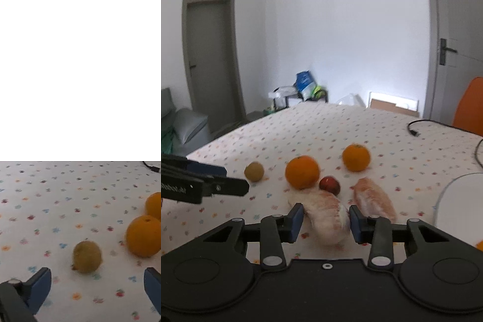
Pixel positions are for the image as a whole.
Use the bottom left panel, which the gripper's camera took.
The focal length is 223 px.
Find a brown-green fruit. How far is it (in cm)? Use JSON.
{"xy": [87, 256], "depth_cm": 18.3}
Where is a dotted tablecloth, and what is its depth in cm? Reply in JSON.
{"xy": [30, 199], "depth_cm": 26.5}
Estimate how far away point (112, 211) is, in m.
0.281
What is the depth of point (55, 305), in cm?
15.8
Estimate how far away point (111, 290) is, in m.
0.181
